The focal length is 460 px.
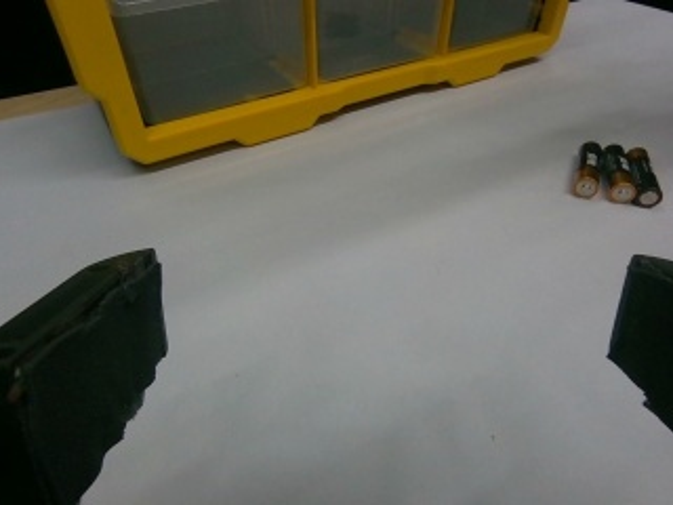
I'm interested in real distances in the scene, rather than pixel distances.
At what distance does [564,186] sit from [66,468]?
29.4cm

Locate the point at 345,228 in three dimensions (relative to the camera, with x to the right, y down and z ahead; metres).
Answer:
(0.005, -0.013, 0.251)

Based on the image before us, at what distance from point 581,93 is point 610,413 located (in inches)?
11.99

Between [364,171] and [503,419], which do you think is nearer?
[503,419]

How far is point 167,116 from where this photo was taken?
0.930ft

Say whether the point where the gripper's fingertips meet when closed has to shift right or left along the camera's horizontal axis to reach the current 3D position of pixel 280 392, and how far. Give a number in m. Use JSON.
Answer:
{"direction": "left", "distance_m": 0.034}

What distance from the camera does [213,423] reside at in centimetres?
17.0

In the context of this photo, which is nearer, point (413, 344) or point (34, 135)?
point (413, 344)

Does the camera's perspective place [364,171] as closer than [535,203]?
No

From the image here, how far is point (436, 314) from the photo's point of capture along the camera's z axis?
208 mm

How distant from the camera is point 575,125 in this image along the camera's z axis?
1.116 feet

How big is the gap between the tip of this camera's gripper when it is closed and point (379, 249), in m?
0.13

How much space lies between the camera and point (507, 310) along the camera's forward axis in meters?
0.21

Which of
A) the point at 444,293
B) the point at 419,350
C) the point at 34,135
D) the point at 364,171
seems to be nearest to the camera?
the point at 419,350

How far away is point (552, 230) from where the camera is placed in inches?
9.89

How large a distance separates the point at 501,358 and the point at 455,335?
0.069ft

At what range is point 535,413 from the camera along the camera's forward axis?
0.567 ft

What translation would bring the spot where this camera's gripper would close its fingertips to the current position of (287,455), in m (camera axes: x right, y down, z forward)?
(-0.030, 0.065, 0.049)

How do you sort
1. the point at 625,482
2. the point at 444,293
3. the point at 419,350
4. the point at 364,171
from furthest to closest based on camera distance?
the point at 364,171, the point at 444,293, the point at 419,350, the point at 625,482

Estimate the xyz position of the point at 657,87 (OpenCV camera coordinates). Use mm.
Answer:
(282, -145, 392)

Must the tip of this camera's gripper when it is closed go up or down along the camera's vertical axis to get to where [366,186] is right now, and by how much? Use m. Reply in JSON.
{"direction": "up", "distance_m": 0.047}

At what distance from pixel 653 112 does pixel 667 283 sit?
36.3cm

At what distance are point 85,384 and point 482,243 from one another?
0.697 ft

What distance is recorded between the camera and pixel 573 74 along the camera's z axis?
41.0 centimetres

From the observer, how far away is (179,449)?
0.16 metres

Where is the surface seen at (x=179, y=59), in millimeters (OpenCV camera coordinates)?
(-92, -113, 268)

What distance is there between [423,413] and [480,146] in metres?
0.21
